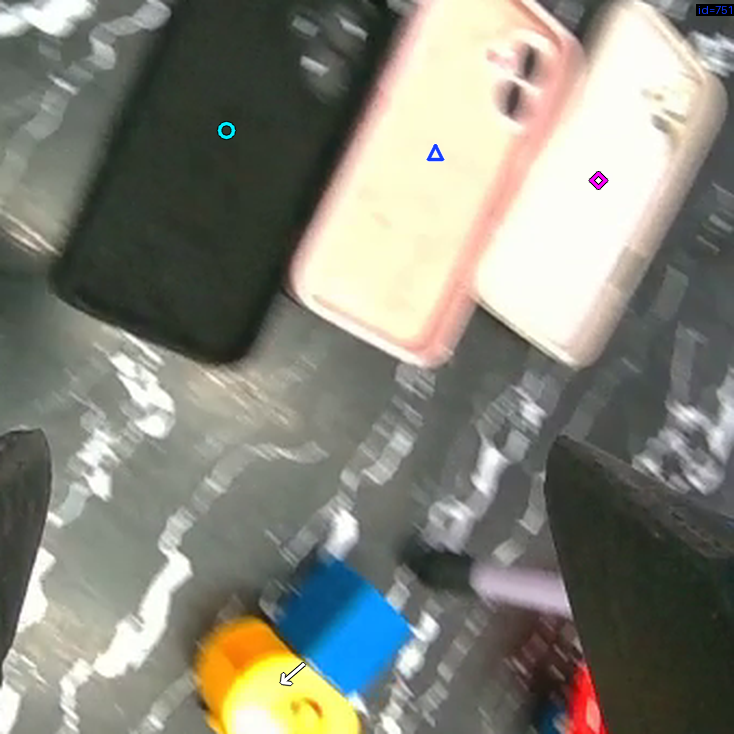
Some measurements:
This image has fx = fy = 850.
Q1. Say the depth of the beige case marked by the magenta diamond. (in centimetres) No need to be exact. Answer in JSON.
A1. {"answer_cm": 38}

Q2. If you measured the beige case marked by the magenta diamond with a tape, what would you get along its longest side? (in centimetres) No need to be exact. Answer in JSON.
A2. {"answer_cm": 16}

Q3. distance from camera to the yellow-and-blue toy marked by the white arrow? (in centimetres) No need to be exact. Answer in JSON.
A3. {"answer_cm": 31}

